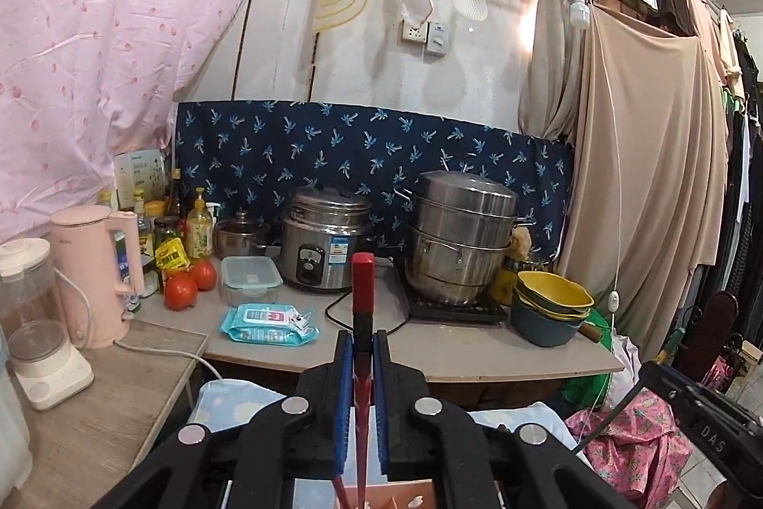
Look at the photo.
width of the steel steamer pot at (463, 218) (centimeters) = 26.7
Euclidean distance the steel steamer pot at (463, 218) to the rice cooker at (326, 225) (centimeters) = 34.1
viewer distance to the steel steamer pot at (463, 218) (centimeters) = 77.5
